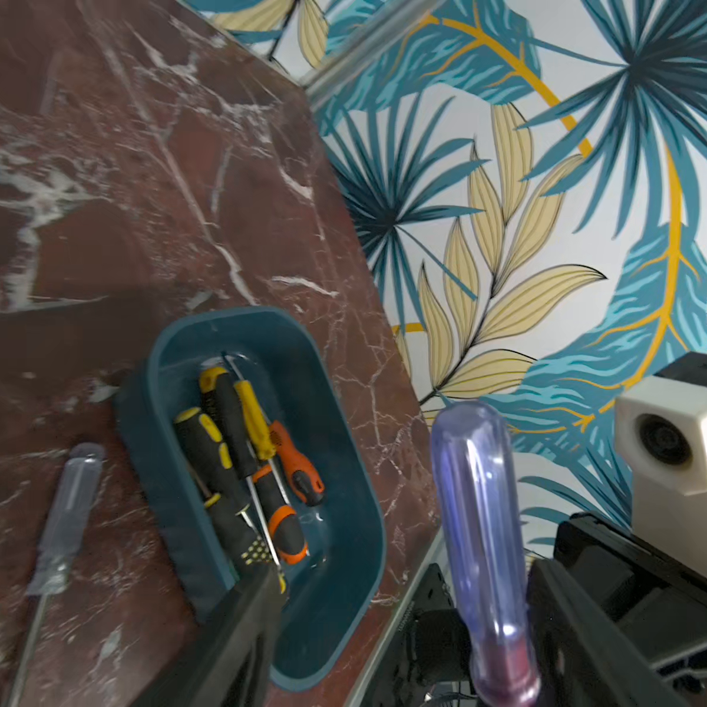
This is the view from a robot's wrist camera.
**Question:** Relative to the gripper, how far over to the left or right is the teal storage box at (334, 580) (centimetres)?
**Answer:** 6.1 centimetres to the left.

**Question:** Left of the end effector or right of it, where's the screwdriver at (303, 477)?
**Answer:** Left.

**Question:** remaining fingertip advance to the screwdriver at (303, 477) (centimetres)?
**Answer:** About 21.4 centimetres.

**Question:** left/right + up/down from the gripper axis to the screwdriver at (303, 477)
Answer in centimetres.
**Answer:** 9.1 centimetres to the left; 17.3 centimetres down.

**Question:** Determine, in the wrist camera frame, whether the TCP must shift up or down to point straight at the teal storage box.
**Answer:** Down.

